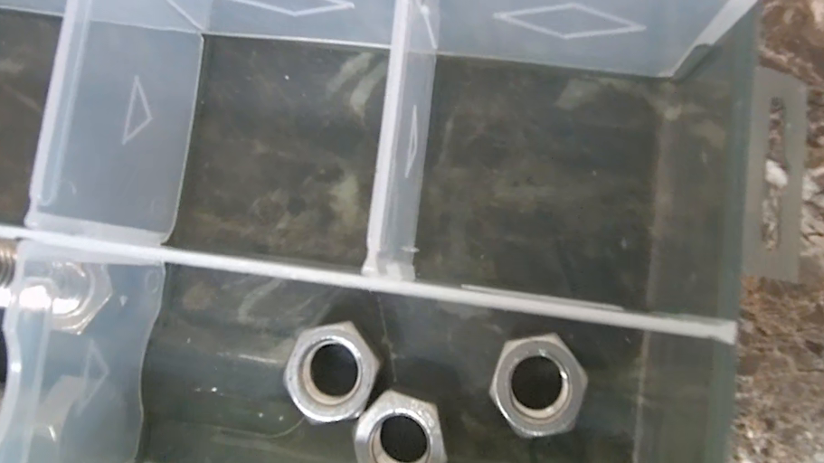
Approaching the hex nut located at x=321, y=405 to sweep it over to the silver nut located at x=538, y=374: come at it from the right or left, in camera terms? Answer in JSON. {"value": "left"}
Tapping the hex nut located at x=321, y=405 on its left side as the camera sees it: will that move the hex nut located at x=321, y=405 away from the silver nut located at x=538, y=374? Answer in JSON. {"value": "no"}
